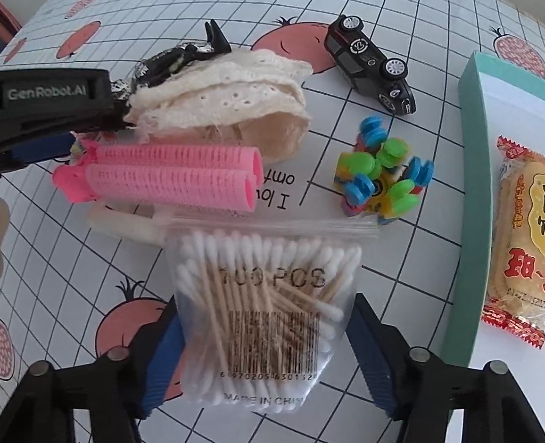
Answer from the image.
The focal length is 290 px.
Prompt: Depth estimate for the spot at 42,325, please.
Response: about 6.1 inches

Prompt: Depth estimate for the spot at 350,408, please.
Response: about 4.7 inches

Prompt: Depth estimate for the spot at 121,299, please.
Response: about 5.9 inches

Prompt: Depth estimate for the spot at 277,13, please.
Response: about 7.5 inches

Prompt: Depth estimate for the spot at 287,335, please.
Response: about 3.8 inches

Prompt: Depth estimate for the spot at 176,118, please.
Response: about 3.7 inches

